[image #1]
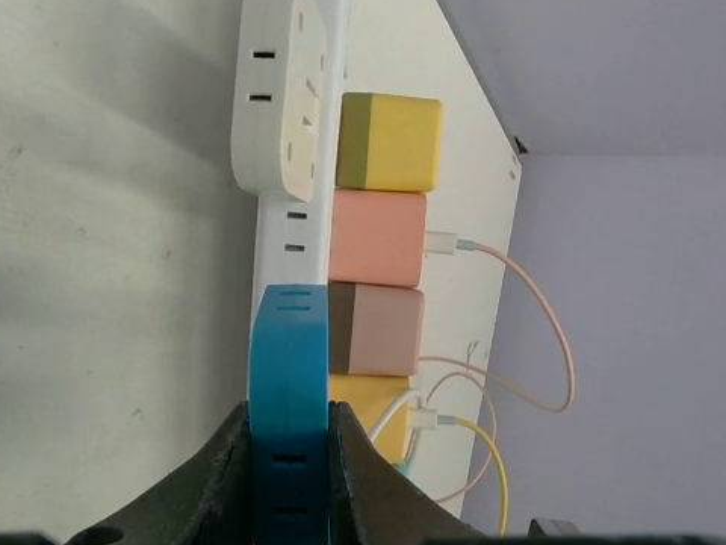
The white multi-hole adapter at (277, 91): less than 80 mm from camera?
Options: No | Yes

No

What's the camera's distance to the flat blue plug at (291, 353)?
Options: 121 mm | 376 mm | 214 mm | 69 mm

121 mm

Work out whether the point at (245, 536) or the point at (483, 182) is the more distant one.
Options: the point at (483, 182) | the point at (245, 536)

the point at (483, 182)

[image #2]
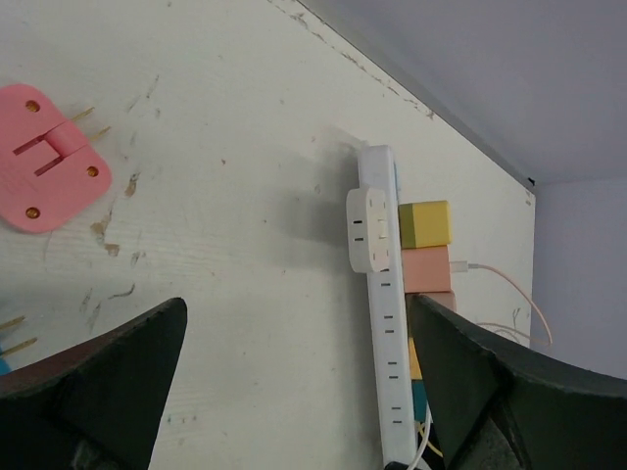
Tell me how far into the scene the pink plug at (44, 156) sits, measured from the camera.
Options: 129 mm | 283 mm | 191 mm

191 mm

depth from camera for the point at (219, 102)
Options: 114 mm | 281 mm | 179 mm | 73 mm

281 mm

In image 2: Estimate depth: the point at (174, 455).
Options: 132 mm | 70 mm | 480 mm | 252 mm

252 mm

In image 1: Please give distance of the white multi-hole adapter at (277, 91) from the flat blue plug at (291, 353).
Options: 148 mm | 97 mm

97 mm

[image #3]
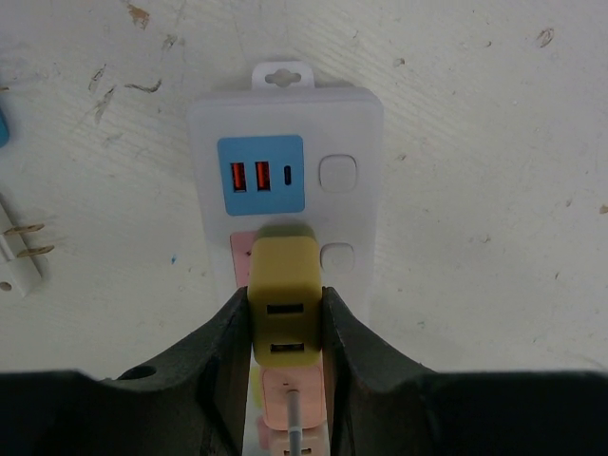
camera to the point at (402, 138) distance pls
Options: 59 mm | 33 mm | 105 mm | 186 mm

186 mm

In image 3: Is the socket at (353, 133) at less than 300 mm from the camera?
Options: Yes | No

Yes

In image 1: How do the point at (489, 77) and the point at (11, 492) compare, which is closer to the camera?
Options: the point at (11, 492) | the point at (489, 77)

the point at (11, 492)

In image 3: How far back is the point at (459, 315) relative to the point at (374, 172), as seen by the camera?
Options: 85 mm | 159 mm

85 mm

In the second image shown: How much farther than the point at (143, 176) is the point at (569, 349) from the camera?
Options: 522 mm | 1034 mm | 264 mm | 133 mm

522 mm

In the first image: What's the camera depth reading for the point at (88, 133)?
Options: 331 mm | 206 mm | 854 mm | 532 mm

206 mm

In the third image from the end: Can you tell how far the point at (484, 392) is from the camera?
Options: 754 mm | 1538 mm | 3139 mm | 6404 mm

754 mm

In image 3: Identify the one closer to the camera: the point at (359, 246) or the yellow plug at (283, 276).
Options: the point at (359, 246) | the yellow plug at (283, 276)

the yellow plug at (283, 276)

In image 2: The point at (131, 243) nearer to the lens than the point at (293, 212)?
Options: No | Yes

Yes

